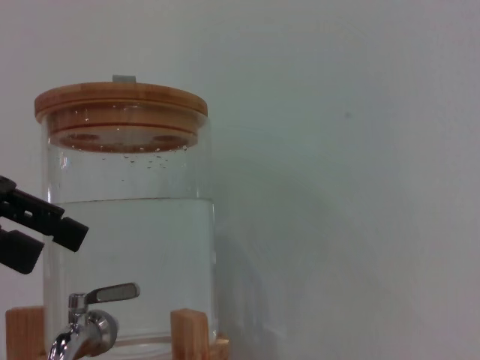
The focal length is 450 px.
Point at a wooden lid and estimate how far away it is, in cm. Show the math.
Location: (55, 99)
Endpoints: (34, 103), (199, 97)
Span in the image = √((199 − 34)² + (103 − 97)²) = 165 px
True span ≈ 13.6 cm
Distance = focal length × true span / span in the image = 450 × 13.6 / 165 = 37.1 cm
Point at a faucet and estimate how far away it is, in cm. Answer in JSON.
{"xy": [91, 333], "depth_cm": 32.8}
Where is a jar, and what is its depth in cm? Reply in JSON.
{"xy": [127, 155], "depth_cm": 36.6}
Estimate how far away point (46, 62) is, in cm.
71.7
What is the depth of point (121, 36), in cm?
63.2
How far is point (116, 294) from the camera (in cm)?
31.3
